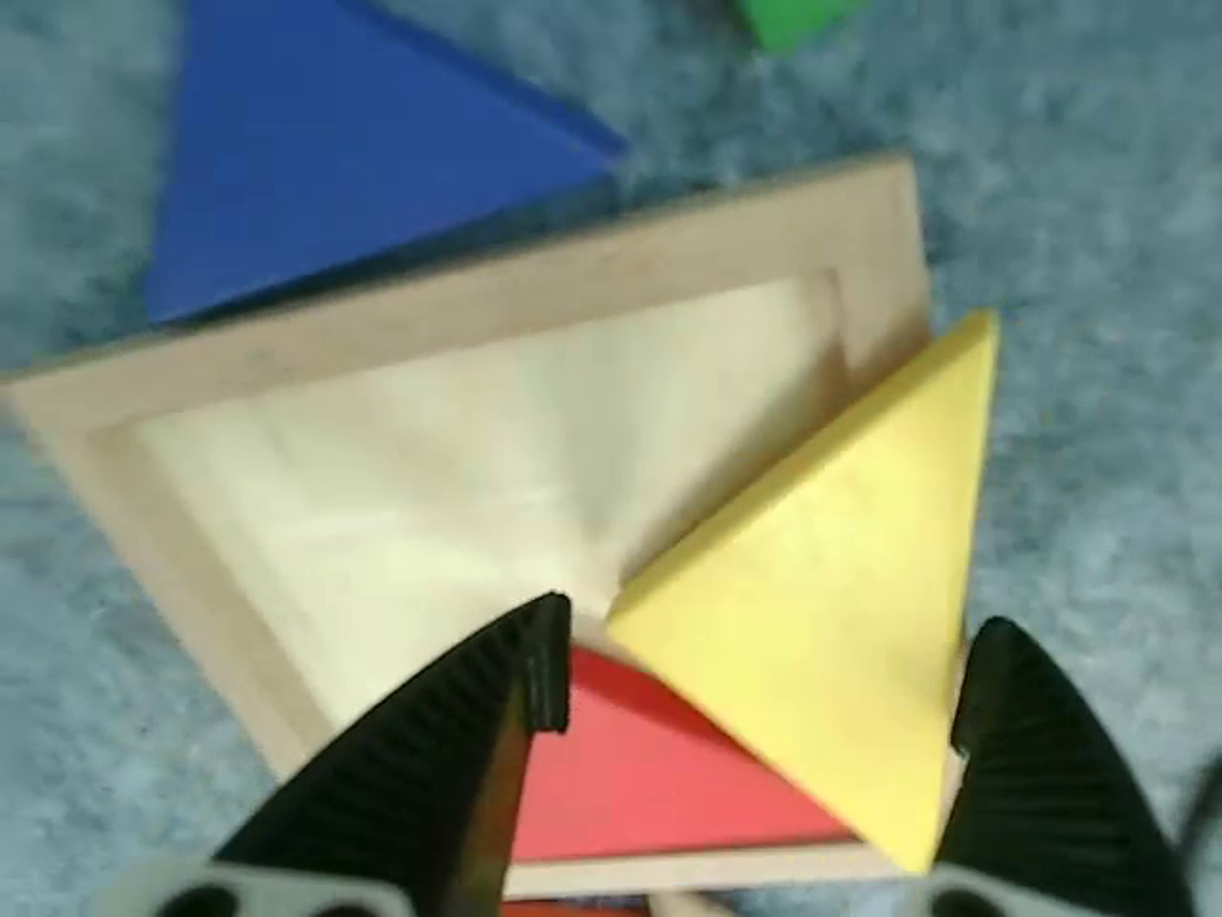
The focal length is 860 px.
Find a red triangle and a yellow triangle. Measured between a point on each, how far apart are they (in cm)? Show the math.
Red triangle: at (642, 778), depth ≈ 14.3 cm
Yellow triangle: at (804, 616), depth ≈ 10.9 cm
Difference across the image ≈ 3.9 cm
Depth difference = 14.3 − 10.9 = 3.4 cm
Total distance = √(difference across the image² + depth difference²) = √(3.9² + 3.4²) = 5.2 cm
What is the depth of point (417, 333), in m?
0.104
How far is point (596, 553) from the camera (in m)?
0.126
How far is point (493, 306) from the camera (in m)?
0.102
